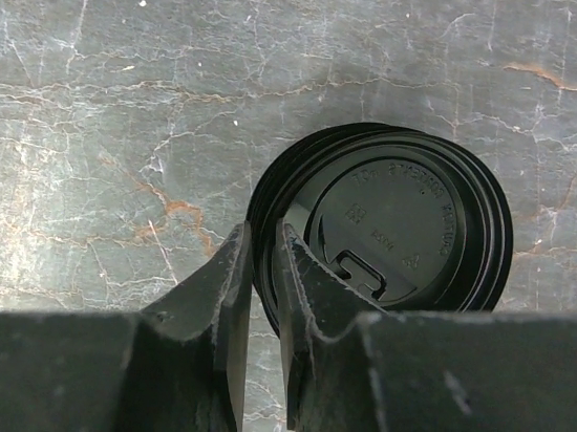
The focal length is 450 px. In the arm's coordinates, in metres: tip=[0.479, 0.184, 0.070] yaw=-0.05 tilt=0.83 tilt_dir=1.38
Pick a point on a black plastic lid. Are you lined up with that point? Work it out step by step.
Black plastic lid: pixel (389, 198)
Spot straight below the gripper: (245, 211)
Offset right in the picture ≈ 0.051 m
Offset up in the picture ≈ 0.009 m
Picture right, in the arm's axes = (cos(yaw), sin(yaw)) = (cos(-0.05), sin(-0.05)) = (0.999, -0.050)
Picture up, in the arm's axes = (-sin(yaw), cos(yaw)) = (0.050, 0.999)
Move = offset right × picture right + offset up × picture up = 0.051 × (0.999, -0.050) + 0.009 × (0.050, 0.999) = (0.051, 0.006) m
Target = tip + move = (0.479, 0.184) + (0.051, 0.006) = (0.530, 0.190) m
Distance to move = √(0.051² + 0.006²) = 0.051 m
Lined up (within 0.02 m)? 0.051 ≥ 0.02, so no
